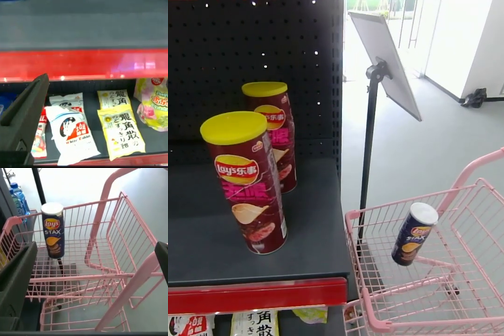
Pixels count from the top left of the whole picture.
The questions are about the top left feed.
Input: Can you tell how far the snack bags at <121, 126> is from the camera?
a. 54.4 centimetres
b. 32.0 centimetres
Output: a.
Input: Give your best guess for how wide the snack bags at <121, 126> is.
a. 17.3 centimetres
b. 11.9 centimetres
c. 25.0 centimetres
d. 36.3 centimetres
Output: b.
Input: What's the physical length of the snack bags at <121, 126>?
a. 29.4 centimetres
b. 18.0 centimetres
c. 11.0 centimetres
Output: b.
